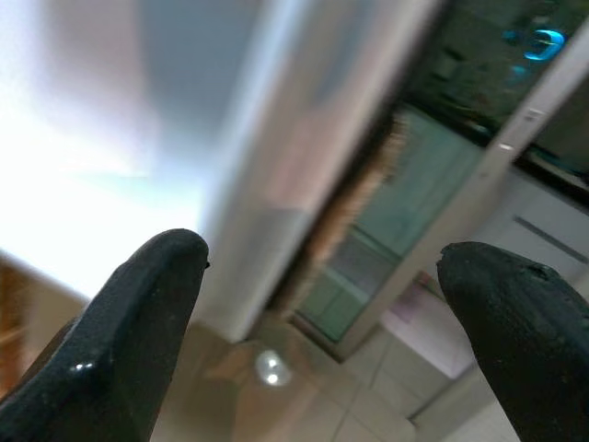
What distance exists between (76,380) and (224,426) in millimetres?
935

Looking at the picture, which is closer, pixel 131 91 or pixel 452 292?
pixel 452 292

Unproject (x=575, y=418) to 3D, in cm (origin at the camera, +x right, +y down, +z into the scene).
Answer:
(4.6, 3.3, 6.1)

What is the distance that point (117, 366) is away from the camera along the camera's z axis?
0.191 ft

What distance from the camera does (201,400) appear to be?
88.0 cm

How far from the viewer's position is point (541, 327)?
0.214 feet

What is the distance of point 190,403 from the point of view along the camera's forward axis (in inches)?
34.08

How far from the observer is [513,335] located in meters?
0.072

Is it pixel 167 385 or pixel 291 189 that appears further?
pixel 291 189

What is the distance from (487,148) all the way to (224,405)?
859 mm

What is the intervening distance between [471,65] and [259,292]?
81.8 centimetres

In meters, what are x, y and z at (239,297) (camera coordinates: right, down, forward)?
(-0.041, 0.063, 0.288)

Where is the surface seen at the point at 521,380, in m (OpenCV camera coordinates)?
(0.044, 0.032, 0.072)

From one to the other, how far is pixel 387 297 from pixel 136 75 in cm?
88.8

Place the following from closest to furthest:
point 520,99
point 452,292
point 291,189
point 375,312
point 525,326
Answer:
point 525,326
point 452,292
point 291,189
point 520,99
point 375,312

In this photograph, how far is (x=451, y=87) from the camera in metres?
0.896

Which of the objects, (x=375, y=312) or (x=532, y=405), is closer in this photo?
(x=532, y=405)

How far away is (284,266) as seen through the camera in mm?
283

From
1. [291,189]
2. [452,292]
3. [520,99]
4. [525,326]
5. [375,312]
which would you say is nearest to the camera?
[525,326]

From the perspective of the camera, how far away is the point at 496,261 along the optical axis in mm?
80

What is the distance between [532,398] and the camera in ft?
0.227
